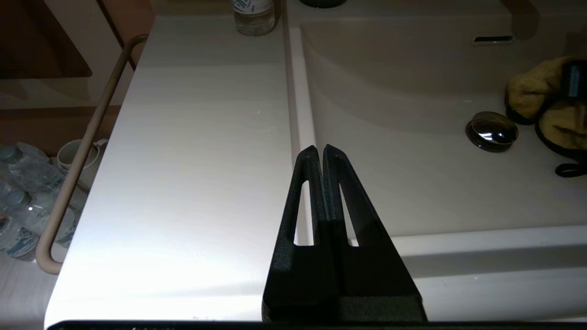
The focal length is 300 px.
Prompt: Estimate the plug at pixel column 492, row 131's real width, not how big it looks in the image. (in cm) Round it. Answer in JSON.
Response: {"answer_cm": 7}

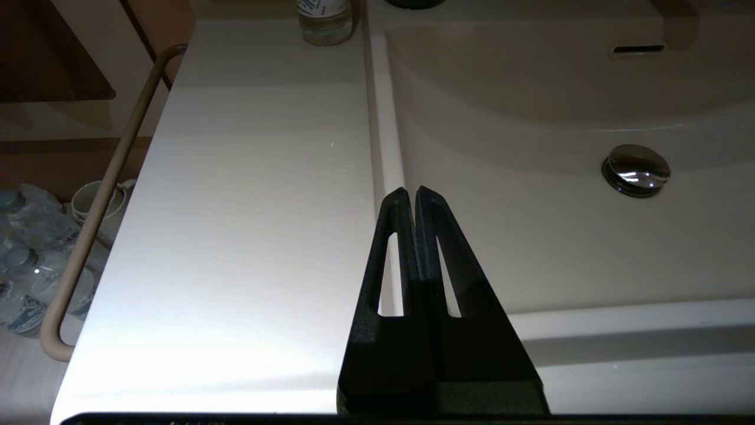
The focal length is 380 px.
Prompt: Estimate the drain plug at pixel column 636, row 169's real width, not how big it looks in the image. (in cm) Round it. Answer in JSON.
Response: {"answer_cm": 7}

